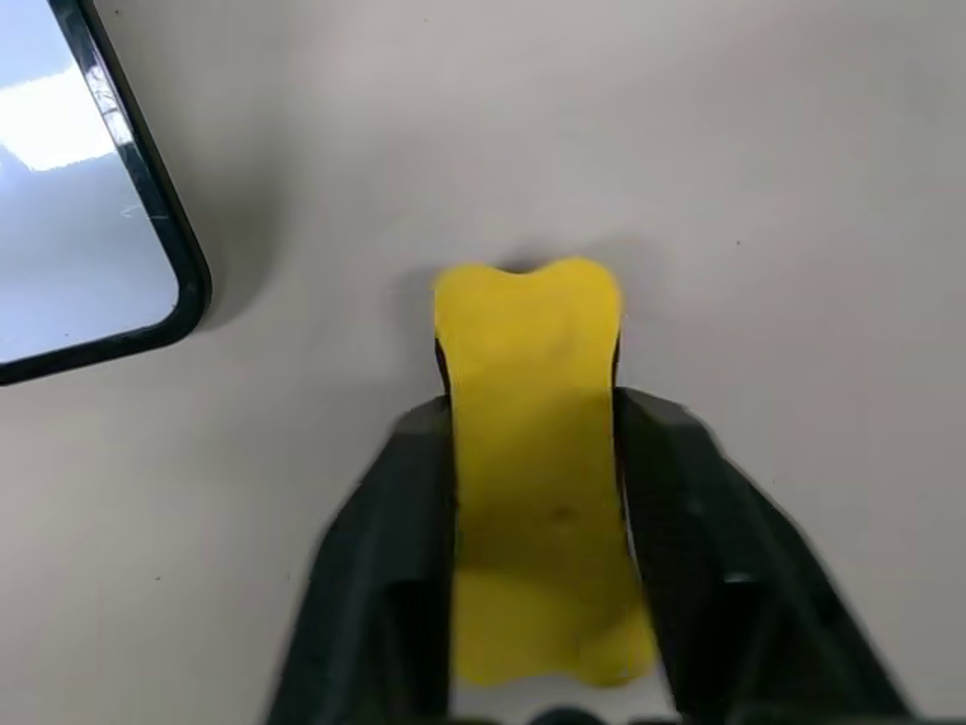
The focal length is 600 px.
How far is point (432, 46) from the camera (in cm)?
10.8
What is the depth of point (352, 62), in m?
0.107
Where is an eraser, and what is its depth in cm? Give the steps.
Location: (532, 453)
Opposite edges: (533, 271), (555, 674)
Apparent size = √((555 - 533)² + (674 - 271)²) = 404 px
Actual size ≈ 6.4 cm
Depth = focal length × actual size / apparent size = 600 × 6.4 / 404 = 9.5 cm
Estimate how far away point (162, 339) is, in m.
0.106
